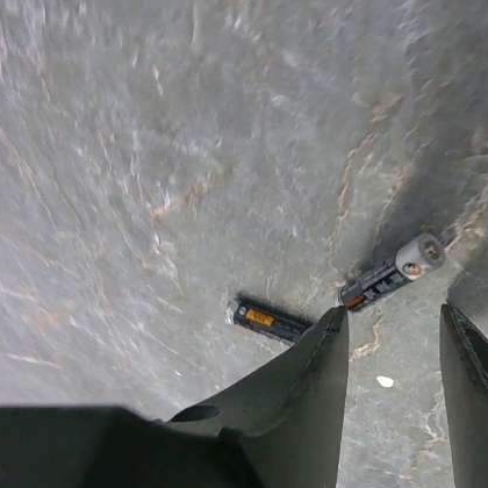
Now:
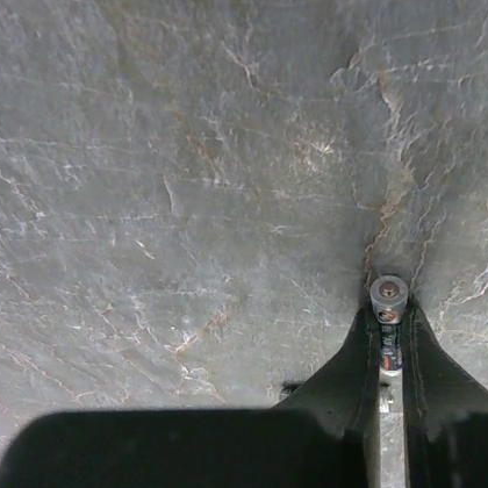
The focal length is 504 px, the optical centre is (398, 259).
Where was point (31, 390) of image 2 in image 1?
[24, 212]
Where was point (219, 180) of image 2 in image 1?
[239, 22]
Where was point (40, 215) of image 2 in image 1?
[82, 8]
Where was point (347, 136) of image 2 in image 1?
[363, 10]
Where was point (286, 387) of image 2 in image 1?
[240, 298]
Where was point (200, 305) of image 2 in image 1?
[188, 165]
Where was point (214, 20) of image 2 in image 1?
out of view
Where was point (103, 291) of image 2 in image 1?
[112, 117]
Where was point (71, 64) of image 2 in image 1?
out of view
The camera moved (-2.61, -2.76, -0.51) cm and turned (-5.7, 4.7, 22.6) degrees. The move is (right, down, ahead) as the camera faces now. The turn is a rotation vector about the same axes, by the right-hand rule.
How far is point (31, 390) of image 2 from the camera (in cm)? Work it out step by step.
Match in image 1: (24, 212)
Lens distortion: small
Corrected for the turn = (24, 212) rotated by (5.7, -4.7, -22.6) degrees = (-42, 324)
Disparity in x = -42 − 31 = -73 px
Pixels from centre = -42 − 398 = -440 px
Depth = (focal length × move right − pixels from centre × move ahead) ÷ disparity = (504 × (-2.61) − (-440) × (-0.51)) ÷ (-73) = (-1315.44 − 224.4) ÷ (-73) = -1539.84 ÷ (-73) = 21.1 cm
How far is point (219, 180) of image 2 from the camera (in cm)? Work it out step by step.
Match in image 1: (239, 22)
Lens distortion: small
Corrected for the turn = (239, 22) rotated by (5.7, -4.7, -22.6) degrees = (87, 45)
Disparity in y = 45 − 180 = -135 px
Pixels from centre = 45 − 259 = -214 px
Depth = (focal length × move down − pixels from centre × move ahead) ÷ disparity = (504 × (-2.76) − (-214) × (-0.51)) ÷ (-135) = (-1391.04 − 109.14) ÷ (-135) = -1500.18 ÷ (-135) = 11.1 cm
